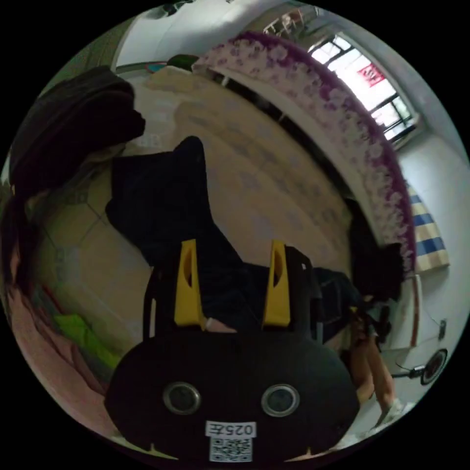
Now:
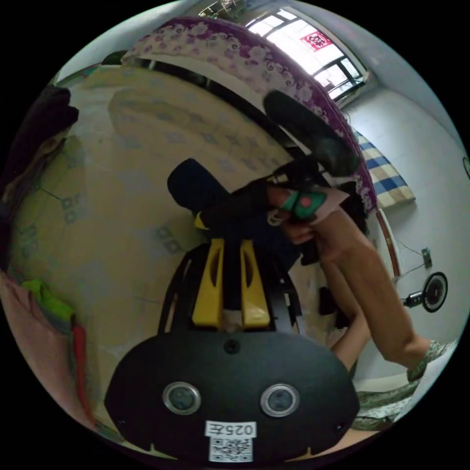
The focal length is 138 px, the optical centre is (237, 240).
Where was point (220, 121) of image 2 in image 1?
[291, 165]
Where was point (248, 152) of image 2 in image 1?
[311, 203]
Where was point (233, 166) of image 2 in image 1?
[298, 218]
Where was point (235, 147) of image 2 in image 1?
[302, 196]
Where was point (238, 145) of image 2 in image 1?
[304, 194]
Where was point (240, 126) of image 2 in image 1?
[308, 172]
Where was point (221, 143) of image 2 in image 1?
[290, 191]
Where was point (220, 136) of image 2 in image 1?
[290, 183]
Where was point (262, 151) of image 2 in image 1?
[323, 201]
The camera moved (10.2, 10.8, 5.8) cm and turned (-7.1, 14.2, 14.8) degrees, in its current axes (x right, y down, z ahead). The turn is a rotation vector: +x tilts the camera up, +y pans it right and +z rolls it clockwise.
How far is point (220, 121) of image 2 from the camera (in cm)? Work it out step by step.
Match in image 1: (291, 165)
Lens distortion: too large to triangulate
Depth ~ 58.3 cm
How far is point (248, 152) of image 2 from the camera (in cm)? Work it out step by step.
Match in image 1: (311, 203)
Lens distortion: too large to triangulate
Depth ~ 67.1 cm
